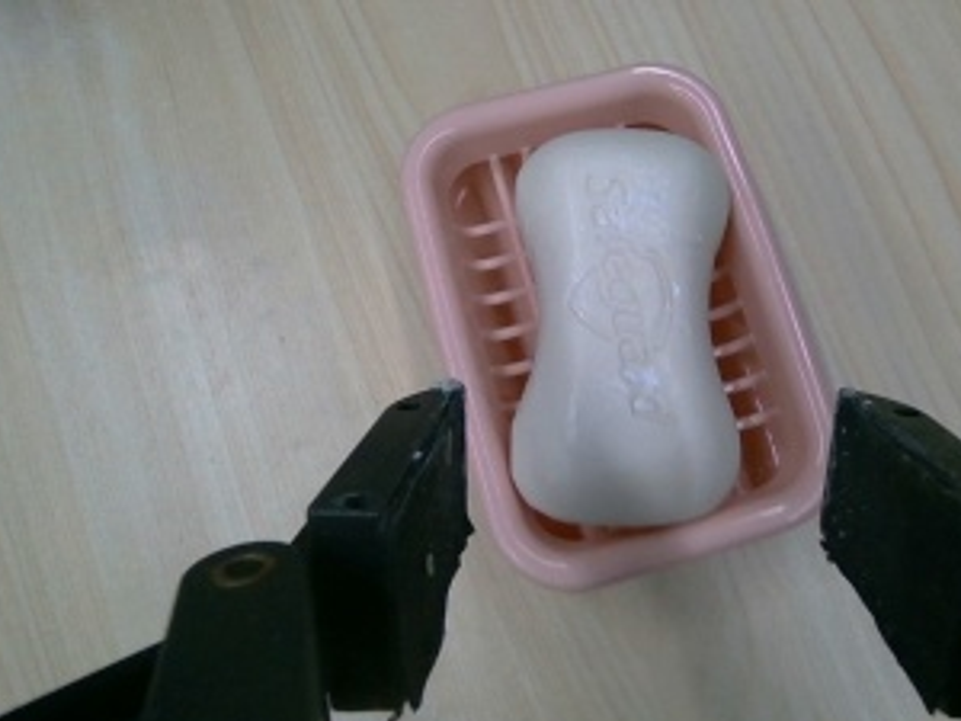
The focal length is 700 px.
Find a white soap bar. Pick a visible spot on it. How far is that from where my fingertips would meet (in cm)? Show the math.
Where the fingertips would meet: at (633, 424), depth ≈ 11.2 cm
White soap bar: at (623, 456), depth ≈ 14.8 cm
Forward = object depth − fingertip depth = 14.8 − 11.2 = 3.6 cm
Right of the fingertips ≈ 0.1 cm
Down from the fingertips ≈ 0.9 cm
Distance = √(forward² + right² + down²) = √(3.6² + 0.1² + 0.9²) = 3.7 cm
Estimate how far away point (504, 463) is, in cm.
16.2
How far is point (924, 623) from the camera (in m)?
0.073
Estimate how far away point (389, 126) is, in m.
0.207
